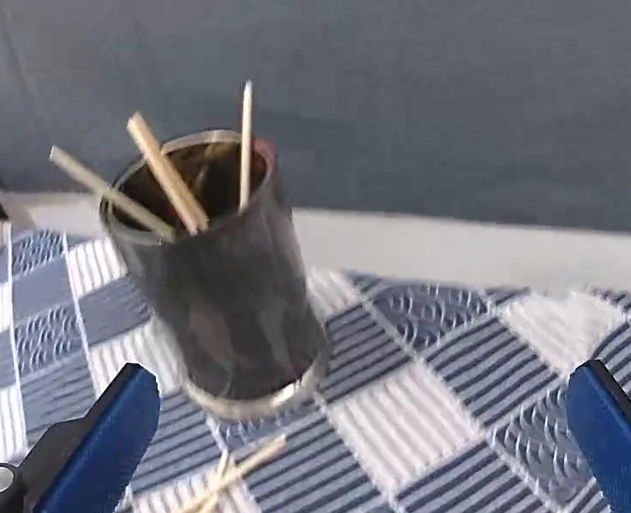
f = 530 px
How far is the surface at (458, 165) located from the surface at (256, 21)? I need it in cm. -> 19.4
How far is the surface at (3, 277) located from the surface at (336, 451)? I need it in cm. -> 41.3
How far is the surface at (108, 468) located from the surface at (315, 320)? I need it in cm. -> 28.5
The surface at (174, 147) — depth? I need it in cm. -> 32.6
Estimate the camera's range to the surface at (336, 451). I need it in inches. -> 12.9
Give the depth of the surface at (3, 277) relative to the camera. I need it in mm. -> 514
